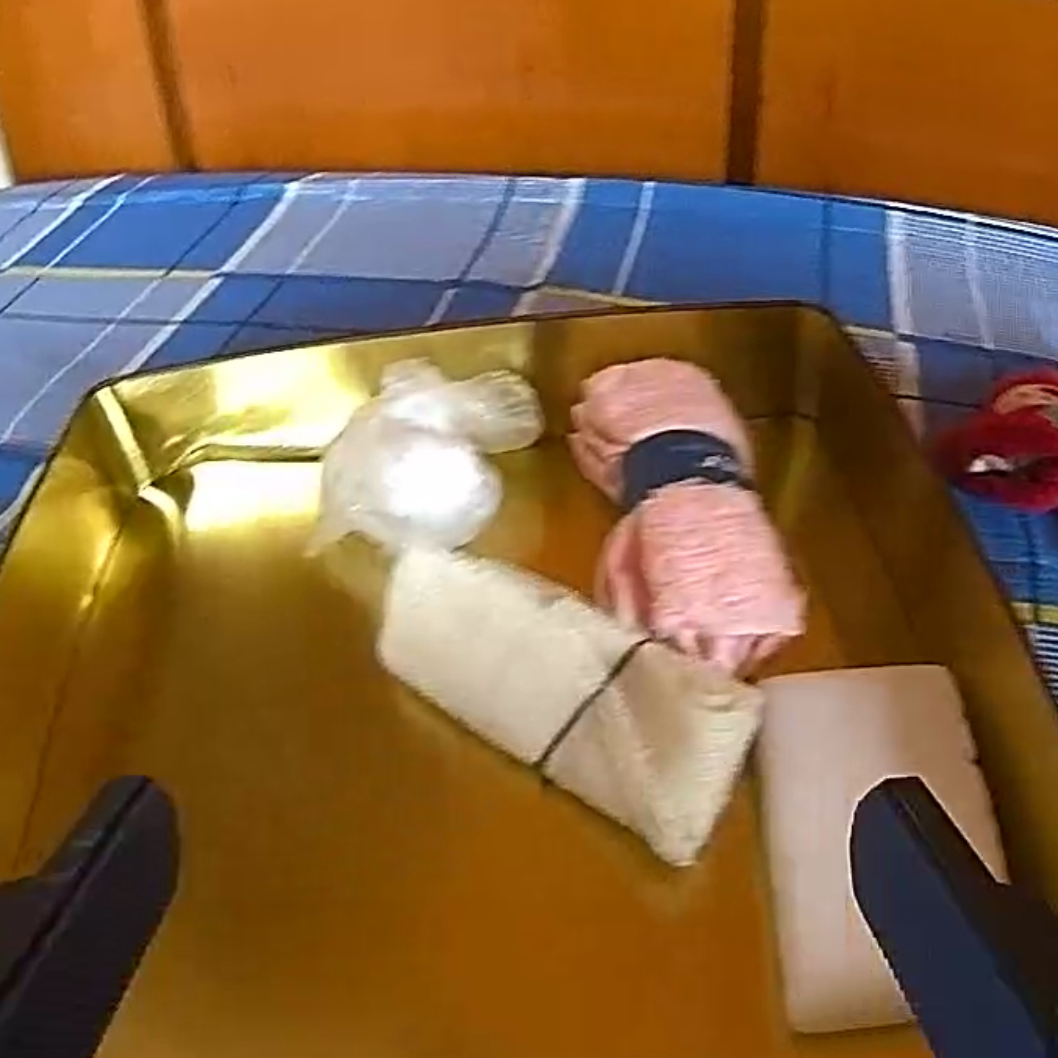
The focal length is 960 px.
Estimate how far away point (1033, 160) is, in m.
0.454
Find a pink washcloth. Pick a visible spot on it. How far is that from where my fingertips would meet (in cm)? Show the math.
Where the fingertips would meet: pixel (510, 765), depth ≈ 13.1 cm
Pink washcloth: pixel (689, 563), depth ≈ 25.5 cm
Forward = object depth - fingertip depth = 25.5 - 13.1 = 12.4 cm
Right of the fingertips ≈ 4.8 cm
Down from the fingertips ≈ -2.2 cm
Straight-line distance = √(forward² + right² + down²) = √(12.4² + 4.8² + (-2.2)²) = 13.5 cm
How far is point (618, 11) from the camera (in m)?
0.479
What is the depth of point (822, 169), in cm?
50.4
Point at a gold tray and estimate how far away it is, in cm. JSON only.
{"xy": [421, 1000], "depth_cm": 20.9}
